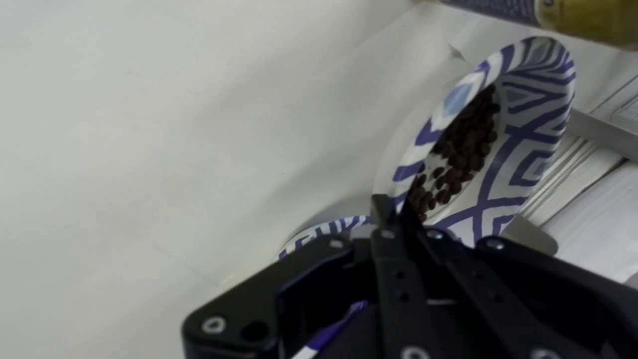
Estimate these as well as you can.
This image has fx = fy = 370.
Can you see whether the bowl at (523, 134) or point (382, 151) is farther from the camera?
Point (382, 151)

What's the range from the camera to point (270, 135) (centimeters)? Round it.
Around 25 centimeters

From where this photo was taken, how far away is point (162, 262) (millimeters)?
Around 262 millimeters

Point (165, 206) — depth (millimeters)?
Around 240 millimeters

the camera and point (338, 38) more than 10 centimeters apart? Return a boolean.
True

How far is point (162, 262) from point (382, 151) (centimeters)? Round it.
Around 19 centimeters

